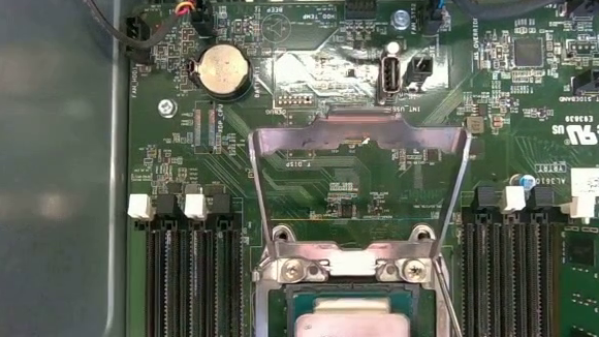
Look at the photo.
the chip located at (529, 51) measured width - 1.2cm
d(the chip located at (529, 51), the green board located at (356, 194)) - 9.1cm
the green board located at (356, 194) depth estimate - 16.3cm
